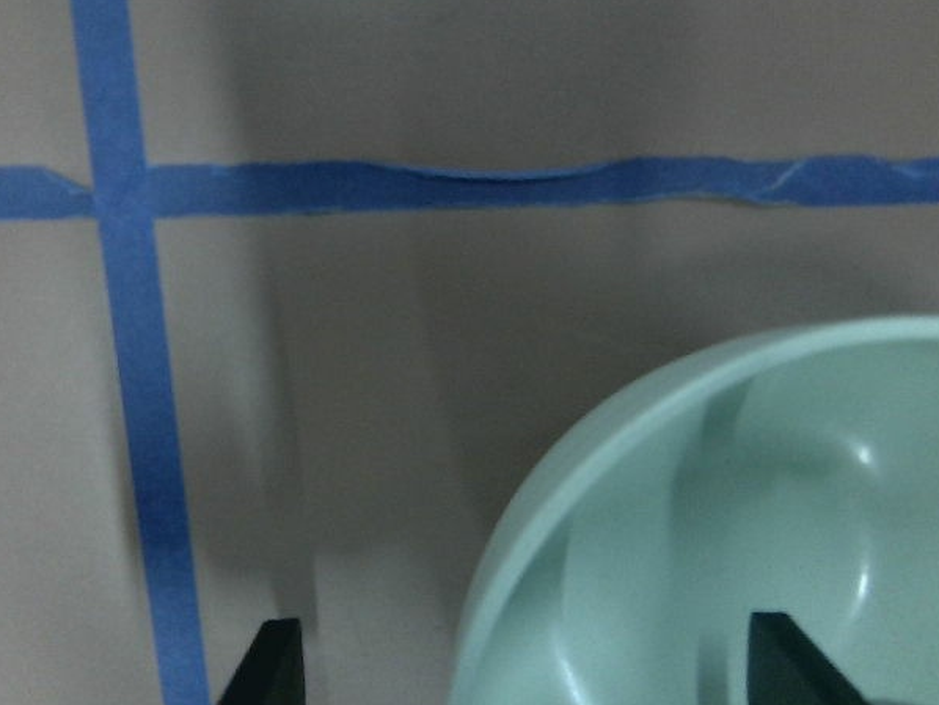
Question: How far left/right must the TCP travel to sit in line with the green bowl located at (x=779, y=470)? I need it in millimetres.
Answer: right 56

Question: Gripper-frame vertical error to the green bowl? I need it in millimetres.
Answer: up 36

